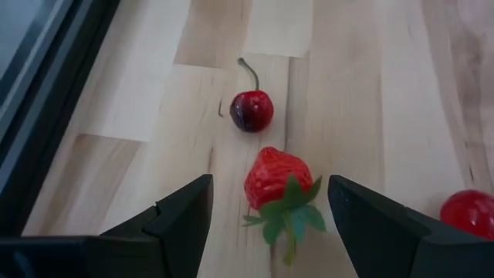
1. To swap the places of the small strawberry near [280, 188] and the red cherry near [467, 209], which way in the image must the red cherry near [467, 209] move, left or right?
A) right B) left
B
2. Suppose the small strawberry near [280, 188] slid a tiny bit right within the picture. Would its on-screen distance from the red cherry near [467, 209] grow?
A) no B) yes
A
